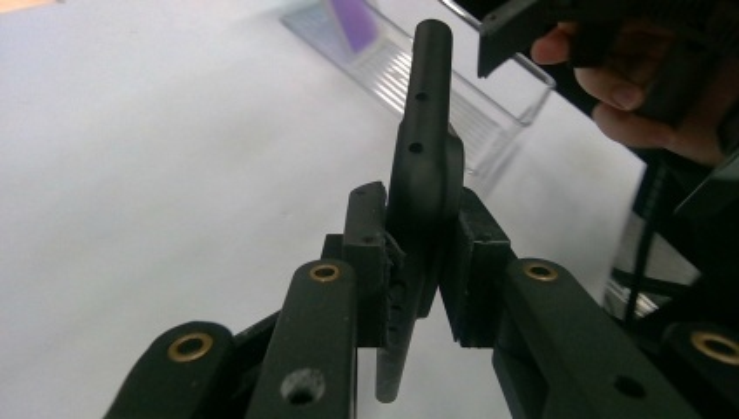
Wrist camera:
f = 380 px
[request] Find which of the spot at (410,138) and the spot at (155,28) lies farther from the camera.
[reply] The spot at (155,28).
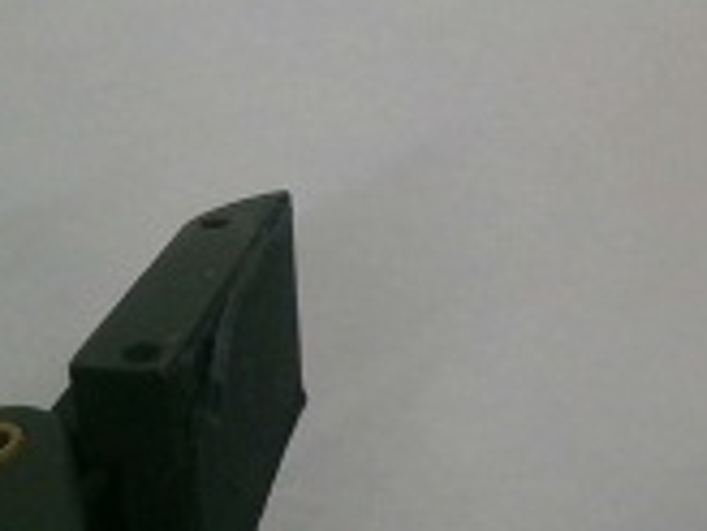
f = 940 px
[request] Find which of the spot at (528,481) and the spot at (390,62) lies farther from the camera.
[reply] The spot at (390,62).
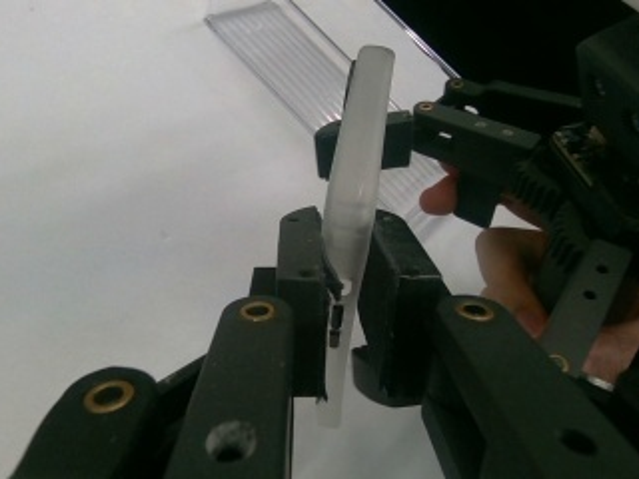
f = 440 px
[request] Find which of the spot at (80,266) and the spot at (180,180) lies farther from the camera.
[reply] The spot at (180,180).
